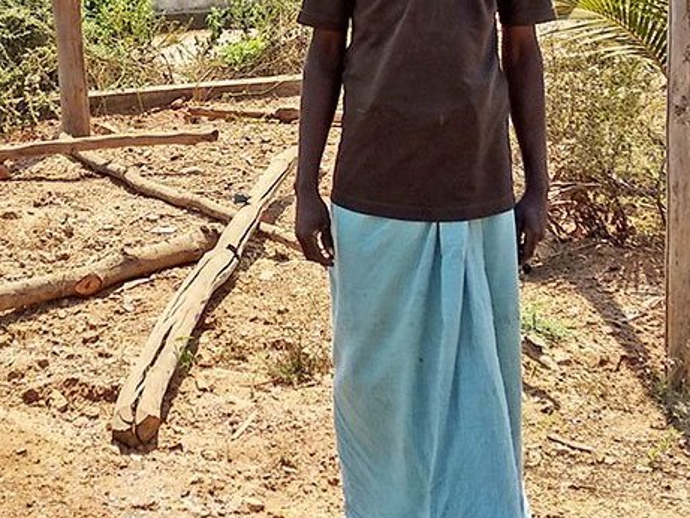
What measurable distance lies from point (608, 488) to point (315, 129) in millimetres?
1678

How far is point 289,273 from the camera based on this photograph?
636 cm

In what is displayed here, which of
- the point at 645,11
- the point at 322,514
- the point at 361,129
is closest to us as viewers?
the point at 361,129

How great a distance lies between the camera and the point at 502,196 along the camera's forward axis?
322 cm

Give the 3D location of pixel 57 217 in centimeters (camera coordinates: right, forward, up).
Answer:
(-135, 720, 19)

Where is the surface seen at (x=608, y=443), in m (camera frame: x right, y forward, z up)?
(0.78, 4.80, -0.55)

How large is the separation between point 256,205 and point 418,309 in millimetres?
3731

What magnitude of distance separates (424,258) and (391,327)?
6.4 inches

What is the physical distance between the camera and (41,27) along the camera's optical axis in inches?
401

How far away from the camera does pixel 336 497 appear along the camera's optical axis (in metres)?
4.24

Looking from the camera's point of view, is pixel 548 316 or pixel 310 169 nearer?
pixel 310 169

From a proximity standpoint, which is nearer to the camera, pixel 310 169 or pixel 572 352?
pixel 310 169

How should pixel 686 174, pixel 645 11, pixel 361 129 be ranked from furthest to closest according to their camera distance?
pixel 645 11 > pixel 686 174 > pixel 361 129

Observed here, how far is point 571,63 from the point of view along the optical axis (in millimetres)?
6860

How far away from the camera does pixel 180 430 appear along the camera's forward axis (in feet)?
15.5

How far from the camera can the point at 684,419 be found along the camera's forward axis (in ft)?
16.3

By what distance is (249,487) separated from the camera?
430 centimetres

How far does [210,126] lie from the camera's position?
9119 mm

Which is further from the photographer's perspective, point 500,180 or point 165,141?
point 165,141

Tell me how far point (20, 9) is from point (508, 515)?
25.6 feet

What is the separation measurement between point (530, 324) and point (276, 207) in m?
1.92

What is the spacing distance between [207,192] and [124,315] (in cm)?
187

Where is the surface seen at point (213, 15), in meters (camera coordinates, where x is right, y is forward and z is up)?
(-1.04, 12.17, 1.92)
